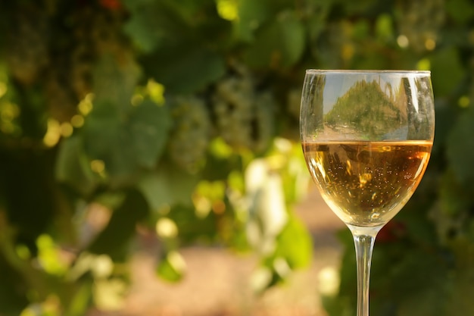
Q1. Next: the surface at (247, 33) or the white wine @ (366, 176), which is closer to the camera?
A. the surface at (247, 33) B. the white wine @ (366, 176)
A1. B

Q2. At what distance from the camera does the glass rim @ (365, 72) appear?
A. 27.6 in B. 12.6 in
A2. A

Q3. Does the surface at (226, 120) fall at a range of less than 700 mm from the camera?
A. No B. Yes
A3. A

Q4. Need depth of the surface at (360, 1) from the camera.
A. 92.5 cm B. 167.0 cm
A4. A

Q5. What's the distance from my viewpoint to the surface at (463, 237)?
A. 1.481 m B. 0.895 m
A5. B

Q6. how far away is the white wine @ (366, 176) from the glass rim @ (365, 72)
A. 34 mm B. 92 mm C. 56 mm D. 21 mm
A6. C

